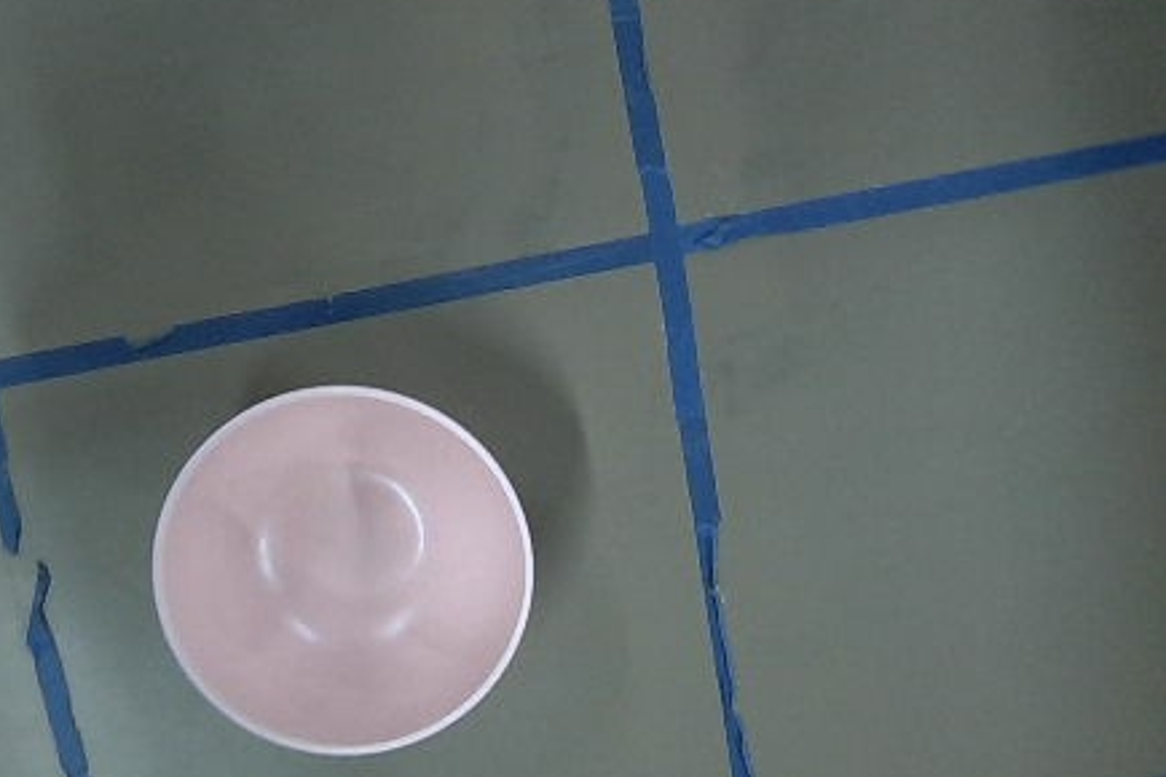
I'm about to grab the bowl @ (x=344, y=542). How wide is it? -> 13.4 cm
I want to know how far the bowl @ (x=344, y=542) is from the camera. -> 48.3 cm
